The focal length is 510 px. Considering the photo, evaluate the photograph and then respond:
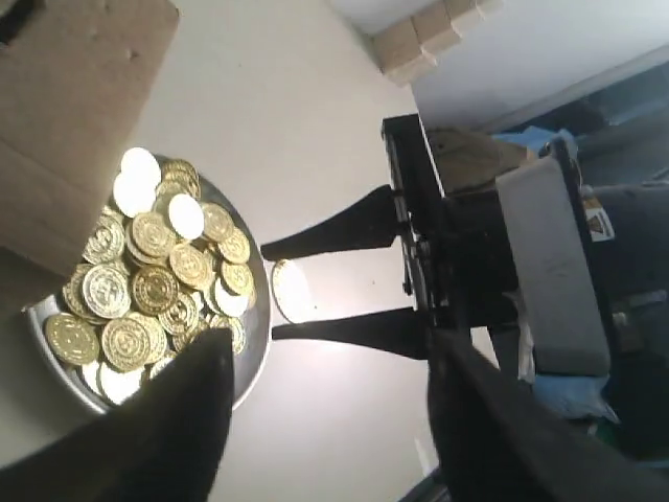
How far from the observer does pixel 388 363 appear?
0.59 m

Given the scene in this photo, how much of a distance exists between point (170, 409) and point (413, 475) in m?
0.55

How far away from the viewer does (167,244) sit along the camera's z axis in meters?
0.36

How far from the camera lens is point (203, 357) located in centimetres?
9.8

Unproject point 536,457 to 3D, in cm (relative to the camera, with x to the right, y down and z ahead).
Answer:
(2.7, 3.1, 7.0)

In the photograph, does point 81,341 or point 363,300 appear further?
point 363,300

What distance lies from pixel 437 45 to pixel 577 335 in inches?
31.89

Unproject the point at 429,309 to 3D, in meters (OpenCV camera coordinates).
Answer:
(0.049, 0.041, 0.260)

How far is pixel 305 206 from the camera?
0.56m

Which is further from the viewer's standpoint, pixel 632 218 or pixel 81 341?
pixel 81 341

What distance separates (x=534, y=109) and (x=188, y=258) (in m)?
1.20

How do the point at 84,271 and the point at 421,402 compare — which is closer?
the point at 84,271

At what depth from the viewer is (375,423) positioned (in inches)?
21.00

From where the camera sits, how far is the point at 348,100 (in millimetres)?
757

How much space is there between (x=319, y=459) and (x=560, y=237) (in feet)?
1.08

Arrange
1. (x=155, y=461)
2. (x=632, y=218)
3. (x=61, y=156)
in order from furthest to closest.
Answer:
(x=632, y=218)
(x=61, y=156)
(x=155, y=461)

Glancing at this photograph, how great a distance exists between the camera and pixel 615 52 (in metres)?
1.18

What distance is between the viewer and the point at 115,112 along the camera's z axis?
0.24 meters

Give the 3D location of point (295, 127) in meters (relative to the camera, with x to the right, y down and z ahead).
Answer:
(-0.043, -0.117, 0.598)

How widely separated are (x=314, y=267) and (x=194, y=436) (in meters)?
0.44

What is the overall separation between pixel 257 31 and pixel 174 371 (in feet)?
1.88

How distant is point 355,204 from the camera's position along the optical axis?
0.29 meters

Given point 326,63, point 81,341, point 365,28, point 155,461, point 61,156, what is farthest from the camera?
point 365,28
